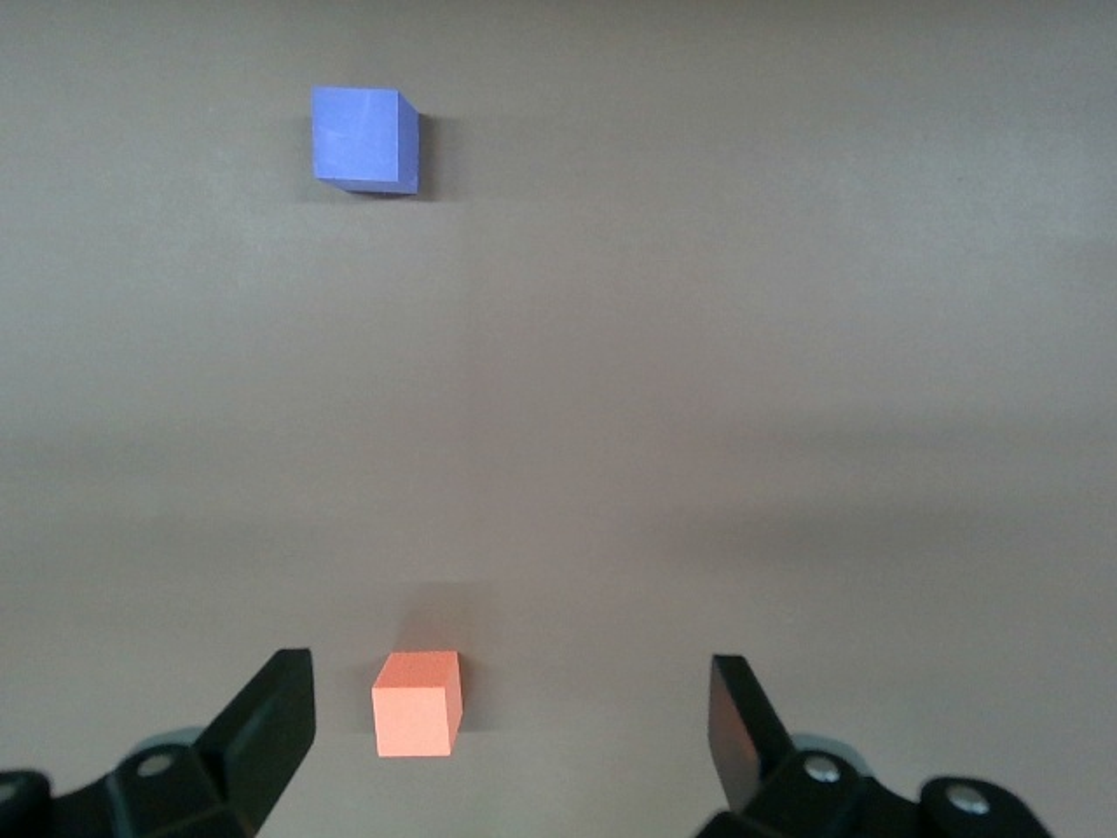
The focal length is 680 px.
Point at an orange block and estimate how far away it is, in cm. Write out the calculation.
Pixel: (416, 690)
Edges: (417, 652), (417, 755)
Apparent span = 755 - 652 = 103 px
Real span ≈ 8.3 cm
Depth = focal length * real span / apparent span = 680 * 8.3 / 103 = 54.8 cm
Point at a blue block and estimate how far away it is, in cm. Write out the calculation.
Pixel: (367, 126)
Edges: (313, 140), (418, 140)
Apparent span = 418 - 313 = 105 px
Real span ≈ 7.4 cm
Depth = focal length * real span / apparent span = 680 * 7.4 / 105 = 47.9 cm
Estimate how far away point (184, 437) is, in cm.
56.6
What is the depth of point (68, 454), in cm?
56.9
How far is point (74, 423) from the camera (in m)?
0.564
